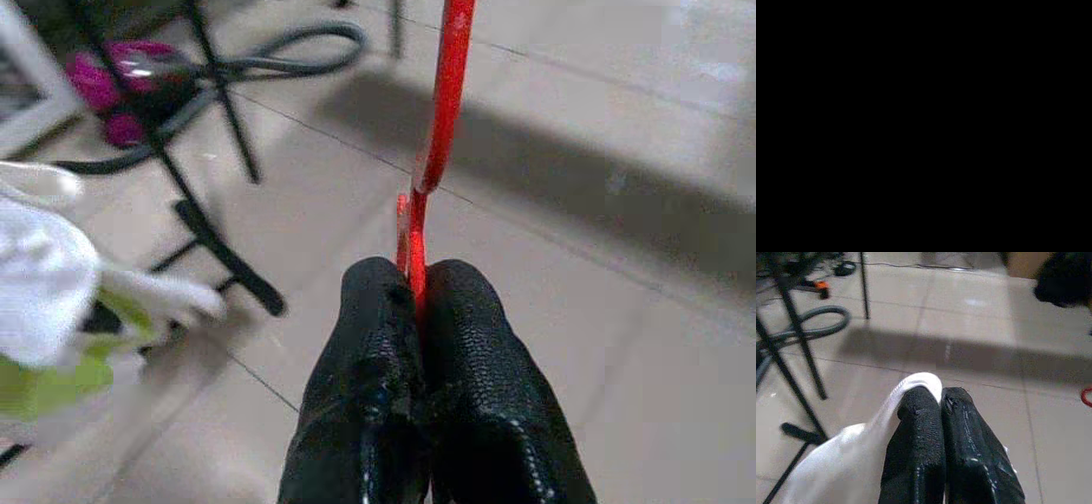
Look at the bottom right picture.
how far away is the spot at pixel (x=1082, y=429) from the camera in this shot
Measure in mm. Roughly is fine. Just the number.
Answer:
924
The spot at pixel (x=892, y=461) vs the spot at pixel (x=766, y=389): is the first one farther from the camera? True or false?
Answer:
False.
The spot at pixel (x=892, y=461) to the spot at pixel (x=921, y=450), how far, in mm? Roughly is fine. Just the number.
Answer:
9
In three-dimensional space, how far apart are the spot at pixel (x=766, y=389) and the spot at pixel (x=869, y=312), in mm? Roughly is fine. Just the number.
Answer:
663
Of the two, the spot at pixel (x=921, y=450) and the spot at pixel (x=961, y=379), which one is farther back?
Answer:
spot at pixel (x=961, y=379)
For this image, determine the depth of the spot at pixel (x=869, y=312). Measure in mm. Roughly is fine. Just the number.
Answer:
1337
How far is it from the spot at pixel (x=777, y=283) over to the spot at pixel (x=1082, y=429), in mm? Roughly is fine. Just the number.
Answer:
1122
Give the depth of the spot at pixel (x=777, y=283) relative to the camera. Measure in mm. Roughly is fine. Just the number.
Answer:
555
